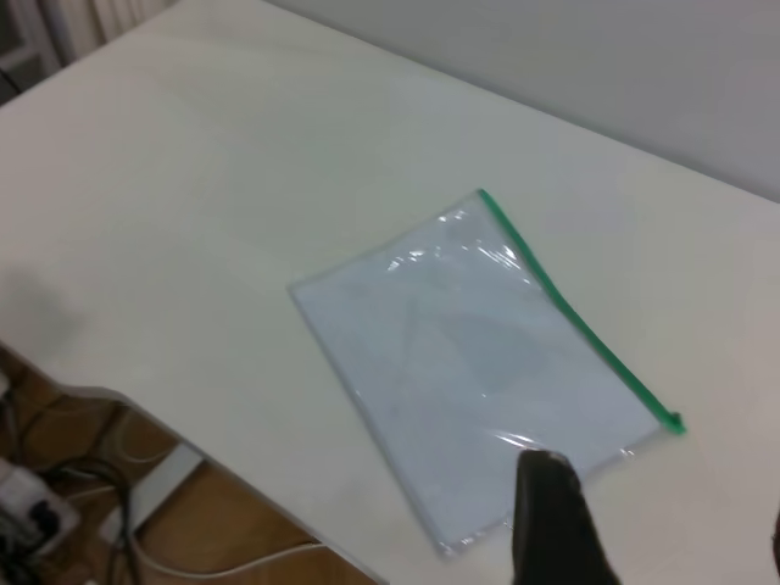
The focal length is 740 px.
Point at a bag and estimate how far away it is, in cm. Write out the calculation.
Pixel: (474, 366)
Edges: (368, 427), (572, 310)
Apparent size = sqrt((572 - 368)^2 + (427 - 310)^2) = 235 px
Real size: about 21.3 cm
Distance from the camera = focal length * real size / apparent size = 740 * 21.3 / 235 = 67.1 cm
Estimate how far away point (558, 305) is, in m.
0.671
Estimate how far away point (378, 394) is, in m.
0.622
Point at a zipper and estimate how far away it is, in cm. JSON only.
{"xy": [569, 312], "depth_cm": 66.5}
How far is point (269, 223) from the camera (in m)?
0.751
